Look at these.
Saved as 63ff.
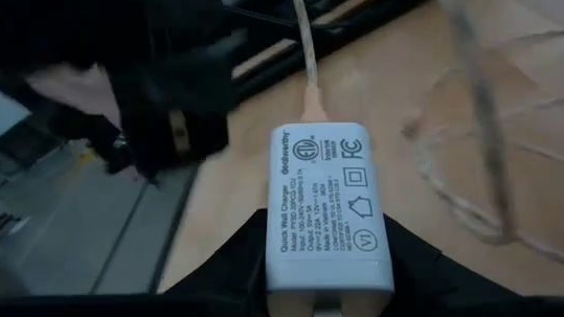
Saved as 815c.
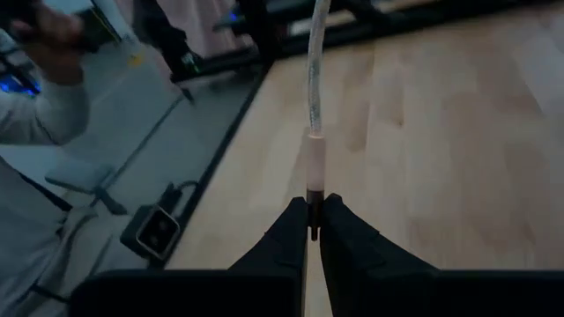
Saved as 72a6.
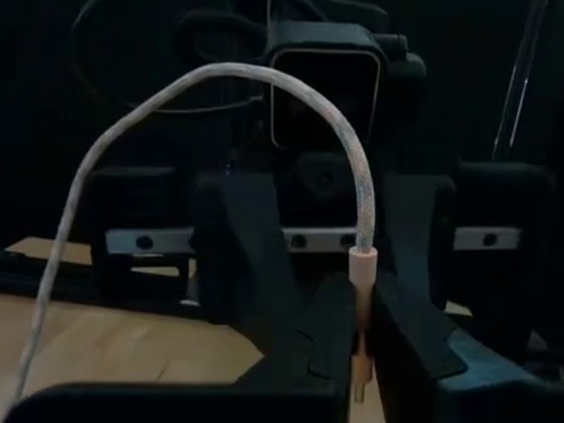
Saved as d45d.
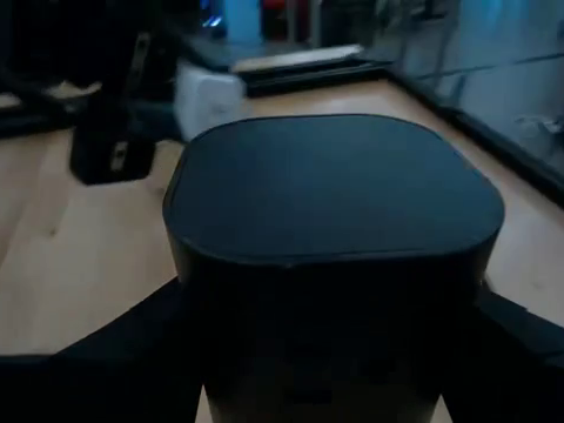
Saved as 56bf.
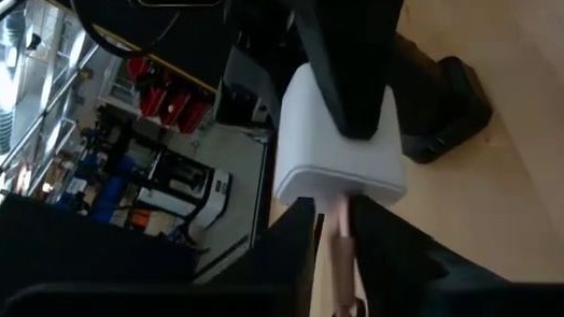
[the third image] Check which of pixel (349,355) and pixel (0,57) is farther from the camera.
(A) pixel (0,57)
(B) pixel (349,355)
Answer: (A)
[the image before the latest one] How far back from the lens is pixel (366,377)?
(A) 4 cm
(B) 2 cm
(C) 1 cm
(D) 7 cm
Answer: (D)
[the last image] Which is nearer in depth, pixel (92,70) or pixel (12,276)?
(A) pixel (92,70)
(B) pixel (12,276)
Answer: (B)
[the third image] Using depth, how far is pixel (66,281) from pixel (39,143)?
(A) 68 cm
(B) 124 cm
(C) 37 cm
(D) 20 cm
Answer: (A)
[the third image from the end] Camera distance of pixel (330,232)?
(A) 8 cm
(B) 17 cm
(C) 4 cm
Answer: (B)
